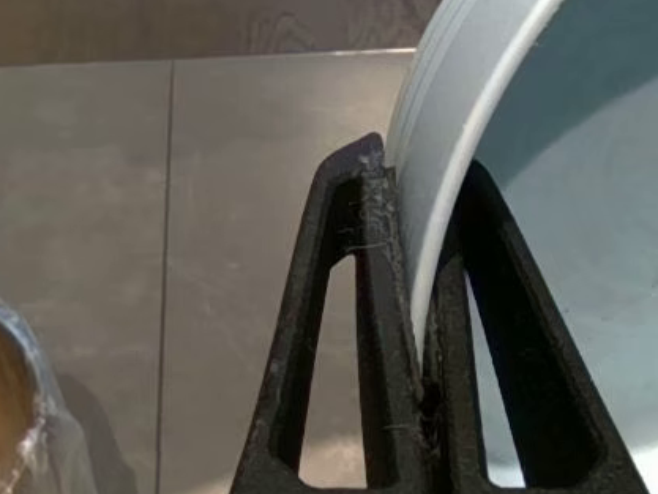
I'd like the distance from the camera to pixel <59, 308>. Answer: 988 mm.
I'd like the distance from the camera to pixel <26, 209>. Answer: 1069 mm.
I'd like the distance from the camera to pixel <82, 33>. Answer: 1262 mm.
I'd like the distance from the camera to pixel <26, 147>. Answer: 1127 mm.
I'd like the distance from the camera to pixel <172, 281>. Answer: 1009 mm.
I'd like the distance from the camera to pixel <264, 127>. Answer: 1152 mm.
